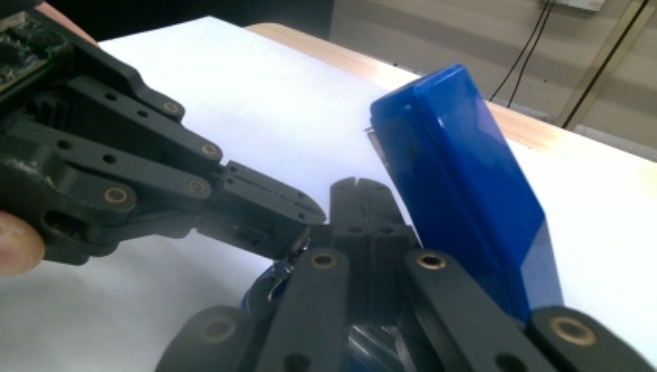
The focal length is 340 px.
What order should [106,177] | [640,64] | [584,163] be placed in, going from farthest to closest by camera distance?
[640,64], [584,163], [106,177]

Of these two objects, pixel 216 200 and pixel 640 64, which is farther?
pixel 640 64

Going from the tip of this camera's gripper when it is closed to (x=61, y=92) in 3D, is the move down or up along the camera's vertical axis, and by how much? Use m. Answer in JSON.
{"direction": "up", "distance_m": 0.035}

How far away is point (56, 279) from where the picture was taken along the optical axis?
149mm

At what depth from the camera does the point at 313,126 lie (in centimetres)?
25.6

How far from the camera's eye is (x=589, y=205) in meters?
0.212

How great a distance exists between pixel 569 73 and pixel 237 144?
1.282 m

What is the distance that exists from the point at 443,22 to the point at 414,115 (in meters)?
1.367

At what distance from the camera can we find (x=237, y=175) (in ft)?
0.372

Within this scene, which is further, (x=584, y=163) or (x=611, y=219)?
(x=584, y=163)

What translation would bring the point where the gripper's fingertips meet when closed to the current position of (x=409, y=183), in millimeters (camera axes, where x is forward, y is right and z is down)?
(-40, 9, -7)

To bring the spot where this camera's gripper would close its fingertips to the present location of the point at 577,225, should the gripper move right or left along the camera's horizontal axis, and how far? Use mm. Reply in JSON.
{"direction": "right", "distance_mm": 139}

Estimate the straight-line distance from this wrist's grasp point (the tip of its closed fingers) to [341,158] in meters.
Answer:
0.120

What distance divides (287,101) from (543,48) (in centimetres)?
118.9

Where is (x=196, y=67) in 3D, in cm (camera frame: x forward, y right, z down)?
(31.7, -12.5, -11.2)

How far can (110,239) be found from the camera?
0.290 ft

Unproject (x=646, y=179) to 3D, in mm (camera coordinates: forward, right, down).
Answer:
(275, 262, -5)

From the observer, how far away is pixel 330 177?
0.704ft

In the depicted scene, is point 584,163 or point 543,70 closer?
point 584,163

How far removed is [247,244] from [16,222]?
0.198ft

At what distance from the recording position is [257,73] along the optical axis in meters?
0.315

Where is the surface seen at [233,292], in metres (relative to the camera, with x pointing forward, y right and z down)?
(0.151, -0.043, 0.048)

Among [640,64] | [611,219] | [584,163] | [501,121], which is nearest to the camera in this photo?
[611,219]

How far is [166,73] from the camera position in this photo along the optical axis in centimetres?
30.5

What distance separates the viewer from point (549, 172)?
9.22 inches

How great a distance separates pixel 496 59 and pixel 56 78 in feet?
4.435

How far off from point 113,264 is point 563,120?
4.678 ft
